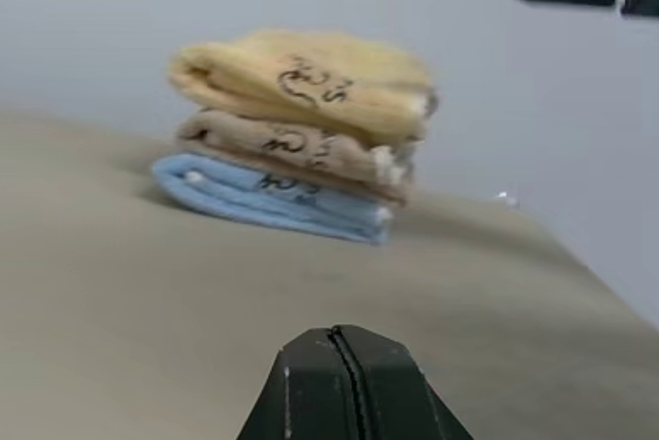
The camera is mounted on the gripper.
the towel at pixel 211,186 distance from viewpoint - 43cm
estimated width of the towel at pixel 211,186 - 3cm
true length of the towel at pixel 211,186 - 15cm
